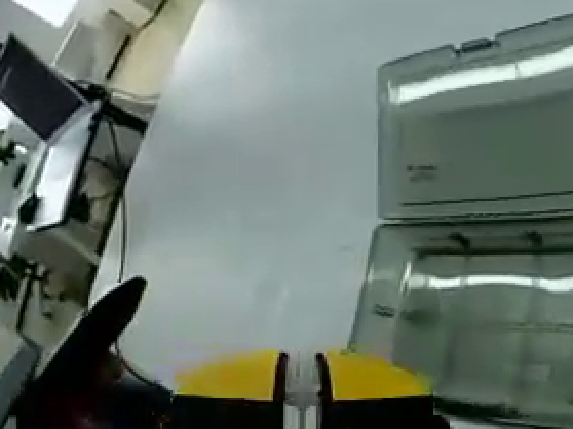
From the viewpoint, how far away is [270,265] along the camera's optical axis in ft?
1.431

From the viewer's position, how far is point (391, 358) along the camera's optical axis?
11.93 inches

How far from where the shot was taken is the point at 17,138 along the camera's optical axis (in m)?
2.322

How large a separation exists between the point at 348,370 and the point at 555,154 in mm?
202

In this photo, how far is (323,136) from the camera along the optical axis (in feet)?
1.479

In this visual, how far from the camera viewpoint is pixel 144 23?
4312mm

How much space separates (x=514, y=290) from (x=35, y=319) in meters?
4.053

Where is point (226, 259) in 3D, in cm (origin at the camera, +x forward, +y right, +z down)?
(49.1, -6.8, 5.2)

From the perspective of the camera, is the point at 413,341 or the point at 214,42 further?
the point at 214,42

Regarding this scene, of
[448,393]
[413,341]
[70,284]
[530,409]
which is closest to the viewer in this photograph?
[530,409]

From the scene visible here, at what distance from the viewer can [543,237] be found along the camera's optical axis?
0.802 ft

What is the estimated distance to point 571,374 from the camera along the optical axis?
20.6cm

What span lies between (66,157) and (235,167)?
517 millimetres

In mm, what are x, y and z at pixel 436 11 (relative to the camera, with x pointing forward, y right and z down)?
(390, 156, -206)

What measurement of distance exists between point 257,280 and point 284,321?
0.207 feet

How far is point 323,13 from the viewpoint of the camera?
1.773 feet

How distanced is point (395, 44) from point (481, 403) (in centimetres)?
35.2

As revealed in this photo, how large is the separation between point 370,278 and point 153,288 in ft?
1.291

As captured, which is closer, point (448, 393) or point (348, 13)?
point (448, 393)

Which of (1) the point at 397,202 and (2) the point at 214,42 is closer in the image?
(1) the point at 397,202

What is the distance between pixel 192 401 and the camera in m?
0.081

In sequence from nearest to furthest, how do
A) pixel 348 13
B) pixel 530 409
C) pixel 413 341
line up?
pixel 530 409 → pixel 413 341 → pixel 348 13

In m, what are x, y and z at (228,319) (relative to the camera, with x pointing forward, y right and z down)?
(0.450, -0.061, 0.113)
